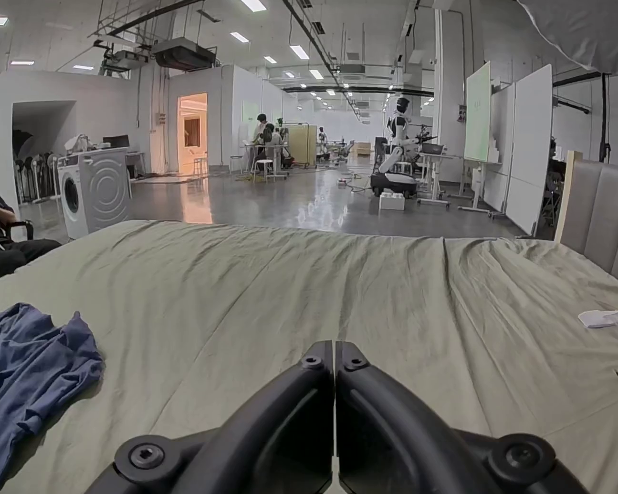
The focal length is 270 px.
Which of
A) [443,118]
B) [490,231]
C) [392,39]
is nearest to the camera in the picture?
[490,231]

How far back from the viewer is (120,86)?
18.376 ft

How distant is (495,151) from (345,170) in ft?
13.900

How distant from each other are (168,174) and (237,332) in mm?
7885

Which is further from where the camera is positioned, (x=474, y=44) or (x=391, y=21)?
(x=391, y=21)

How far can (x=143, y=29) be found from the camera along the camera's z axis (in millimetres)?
4766

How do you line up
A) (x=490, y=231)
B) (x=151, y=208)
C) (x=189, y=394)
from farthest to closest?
1. (x=151, y=208)
2. (x=490, y=231)
3. (x=189, y=394)

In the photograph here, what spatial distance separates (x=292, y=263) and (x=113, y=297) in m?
0.454

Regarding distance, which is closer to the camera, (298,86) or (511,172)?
(511,172)

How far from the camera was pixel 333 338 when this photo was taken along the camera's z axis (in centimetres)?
43.2

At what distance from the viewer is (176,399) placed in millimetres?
303

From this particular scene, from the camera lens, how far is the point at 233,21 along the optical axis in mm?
5544

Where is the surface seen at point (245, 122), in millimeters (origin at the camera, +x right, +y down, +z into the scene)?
(-1825, -3395, 6836)

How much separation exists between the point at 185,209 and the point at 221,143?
12.706 ft

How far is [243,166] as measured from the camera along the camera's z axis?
21.928 feet

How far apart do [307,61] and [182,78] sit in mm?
3771

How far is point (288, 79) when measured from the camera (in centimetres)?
707.9

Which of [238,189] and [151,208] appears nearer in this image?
[151,208]

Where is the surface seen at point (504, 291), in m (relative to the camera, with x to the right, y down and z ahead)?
(0.452, 0.113, 0.519)

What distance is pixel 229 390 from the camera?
329mm

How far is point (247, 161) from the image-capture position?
21.295 ft

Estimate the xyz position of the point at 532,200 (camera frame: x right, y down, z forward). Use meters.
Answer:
(2.196, -0.424, 2.026)

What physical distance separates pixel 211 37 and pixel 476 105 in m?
7.046
